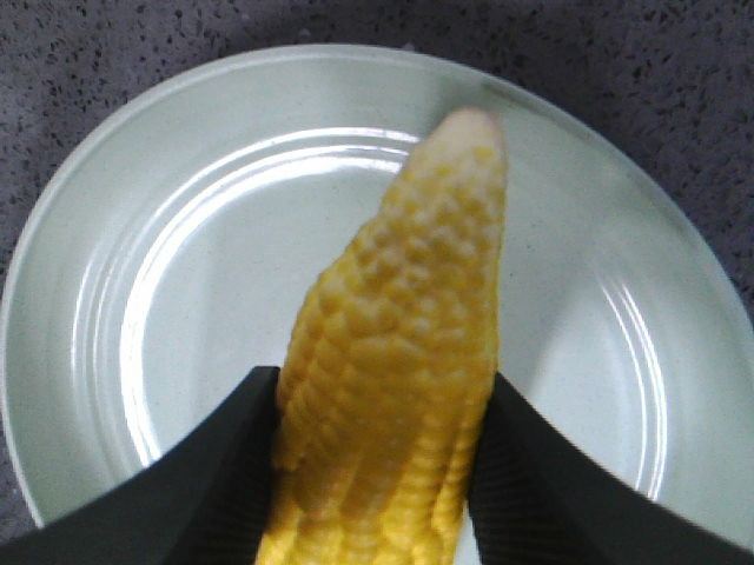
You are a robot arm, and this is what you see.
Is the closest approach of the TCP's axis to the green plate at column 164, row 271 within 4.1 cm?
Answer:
no
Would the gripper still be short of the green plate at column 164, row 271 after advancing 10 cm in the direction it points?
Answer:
no
